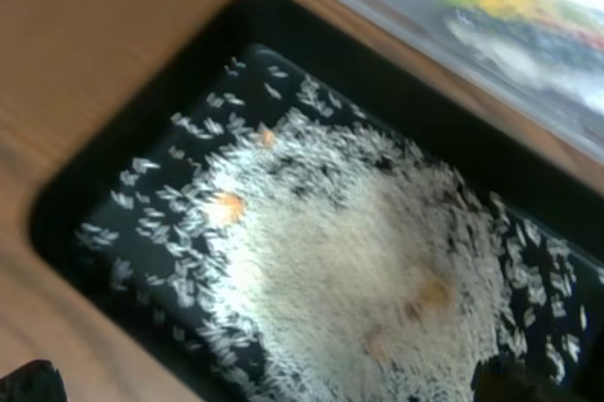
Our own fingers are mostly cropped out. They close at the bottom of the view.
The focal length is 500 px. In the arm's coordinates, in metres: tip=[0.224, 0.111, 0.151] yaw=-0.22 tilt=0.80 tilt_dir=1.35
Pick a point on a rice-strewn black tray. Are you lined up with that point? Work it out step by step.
Rice-strewn black tray: at (266, 37)
Going straight down, the gripper lands at: (259, 386)
Error right in the picture ≈ 0.000 m
Error up in the picture ≈ 0.201 m
Picture right, in the arm's axes = (cos(yaw), sin(yaw)) = (cos(-0.22), sin(-0.22)) = (0.976, -0.218)
Picture up, in the arm's axes = (-sin(yaw), cos(yaw)) = (0.218, 0.976)
Move = error right * picture right + error up * picture up = 0.000 * (0.976, -0.218) + 0.201 * (0.218, 0.976) = (0.044, 0.196) m
New position = tip + move = (0.224, 0.111) + (0.044, 0.196) = (0.268, 0.307) m
Length of the move = sqrt(0.044^2 + 0.196^2) = 0.201 m
Lined up (within 0.02 m)? 0.201 >= 0.02, so no
